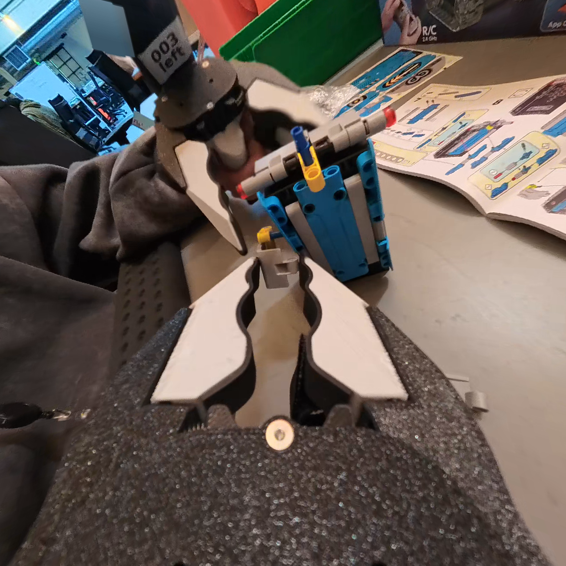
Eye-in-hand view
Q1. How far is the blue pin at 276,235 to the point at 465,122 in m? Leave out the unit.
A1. 0.222

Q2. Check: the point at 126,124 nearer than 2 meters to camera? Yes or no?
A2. Yes

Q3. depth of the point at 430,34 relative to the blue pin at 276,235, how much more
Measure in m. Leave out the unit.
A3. 0.182

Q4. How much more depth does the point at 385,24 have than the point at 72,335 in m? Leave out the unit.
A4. 0.084

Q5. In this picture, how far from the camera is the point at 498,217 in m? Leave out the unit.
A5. 0.169

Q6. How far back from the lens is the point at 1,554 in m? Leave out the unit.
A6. 0.162

